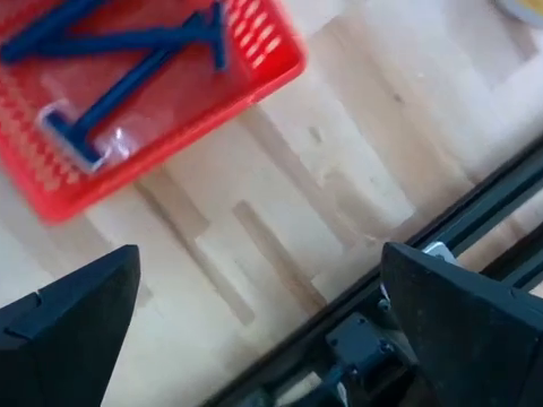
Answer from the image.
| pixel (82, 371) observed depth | 70 mm |
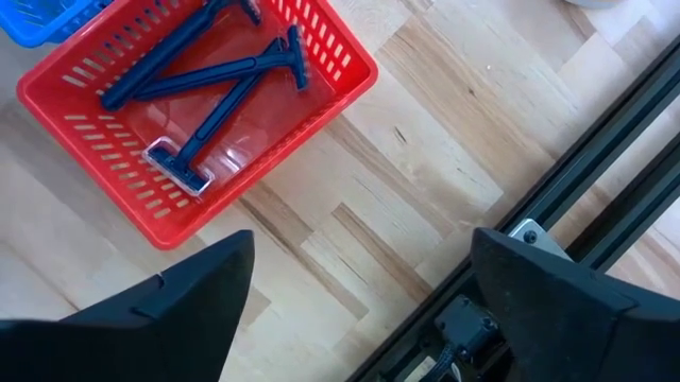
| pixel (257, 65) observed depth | 215 mm |
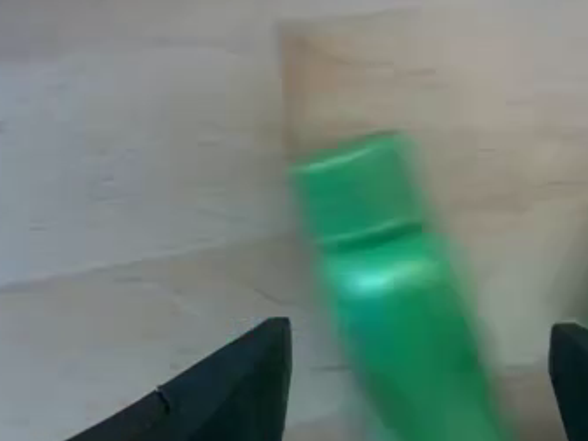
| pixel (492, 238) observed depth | 137 mm |
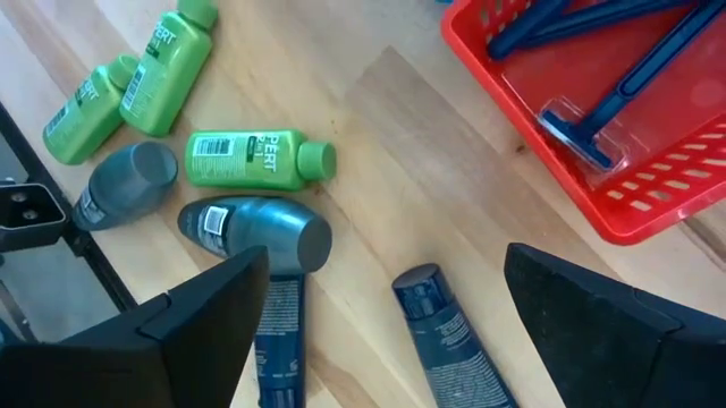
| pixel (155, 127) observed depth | 251 mm |
